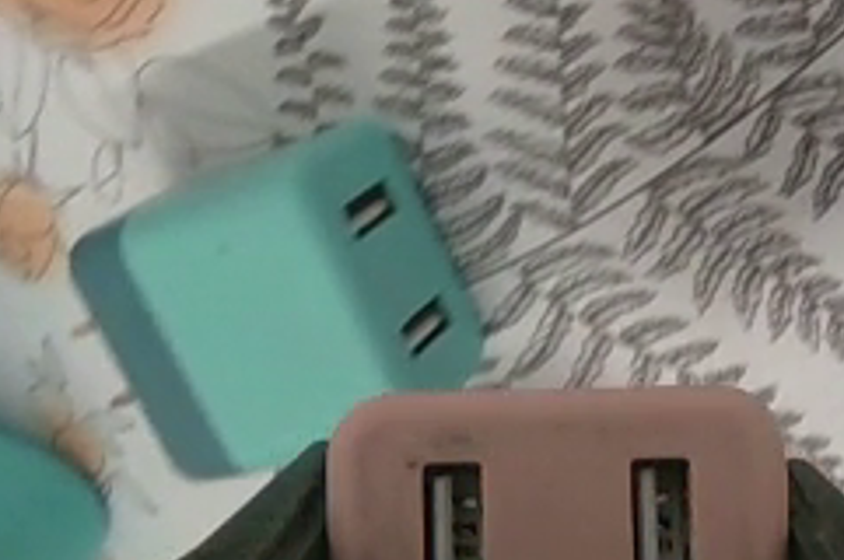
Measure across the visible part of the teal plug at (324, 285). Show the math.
Real span: about 4.9 cm
Opposite edges: (127, 371), (438, 236)
Span in pixels = sqrt((438 - 127)^2 + (371 - 236)^2) = 339 px
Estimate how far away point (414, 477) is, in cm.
11.7
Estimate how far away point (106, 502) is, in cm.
25.5
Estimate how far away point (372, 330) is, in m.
0.180
